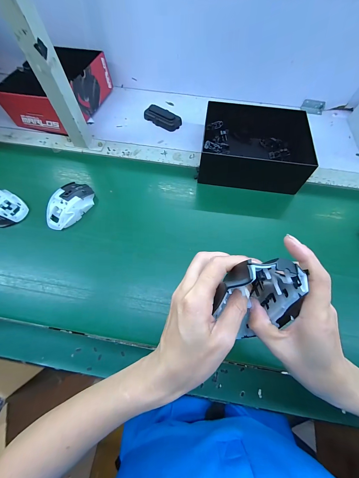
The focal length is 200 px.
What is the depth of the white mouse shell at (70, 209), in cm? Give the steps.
Opposite edges: (47, 225), (88, 185)
Actual size ≈ 12.0 cm
Size in the image = √((88 − 47)² + (225 − 185)²) = 57 px
Depth = focal length × actual size ÷ size in the image = 200 × 12.0 ÷ 57 = 42.1 cm
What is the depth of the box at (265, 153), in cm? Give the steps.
Opposite edges: (202, 145), (317, 159)
Actual size ≈ 27.3 cm
Size in the image = √((317 − 202)² + (159 − 145)²) = 116 px
Depth = focal length × actual size ÷ size in the image = 200 × 27.3 ÷ 116 = 47.1 cm
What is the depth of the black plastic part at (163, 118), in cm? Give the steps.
Opposite edges: (144, 110), (180, 126)
Actual size ≈ 10.7 cm
Size in the image = √((180 − 144)² + (126 − 110)²) = 39 px
Depth = focal length × actual size ÷ size in the image = 200 × 10.7 ÷ 39 = 54.9 cm
